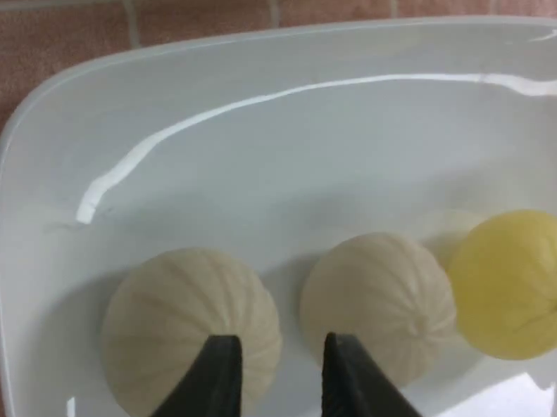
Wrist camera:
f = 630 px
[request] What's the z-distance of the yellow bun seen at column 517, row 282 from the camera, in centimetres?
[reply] Roughly 21.3cm.
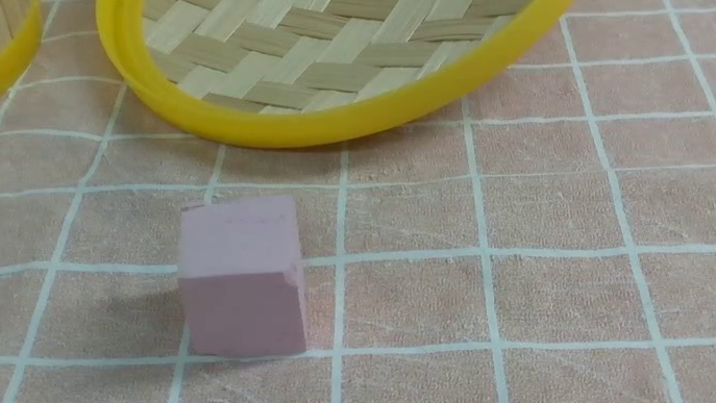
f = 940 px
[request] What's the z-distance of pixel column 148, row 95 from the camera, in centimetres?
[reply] Roughly 38.1cm.
